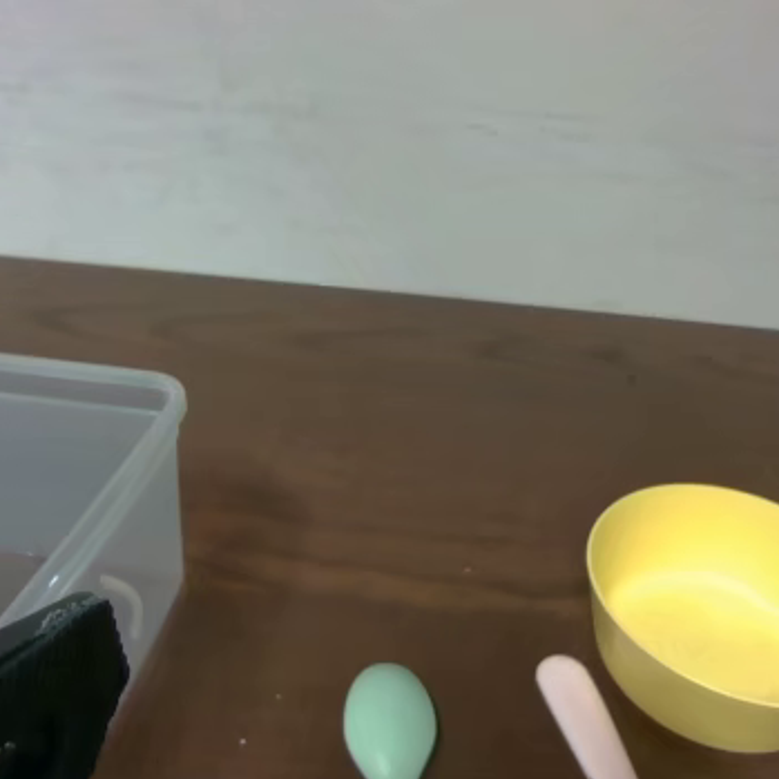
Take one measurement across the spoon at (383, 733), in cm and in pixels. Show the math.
Physical size ≈ 3.3 cm
Endpoints: (344, 733), (436, 733)
Apparent size = 436 - 344 = 92 px
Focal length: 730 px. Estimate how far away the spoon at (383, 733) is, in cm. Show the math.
Distance = focal length × physical size / apparent size = 730 × 3.3 / 92 = 26.2 cm
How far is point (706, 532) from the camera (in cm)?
34.3
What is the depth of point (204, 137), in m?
0.547
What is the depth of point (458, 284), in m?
0.598
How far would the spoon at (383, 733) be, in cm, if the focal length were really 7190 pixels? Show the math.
Distance = focal length × physical size / apparent size = 7190 × 3.3 / 92 = 257.9 cm
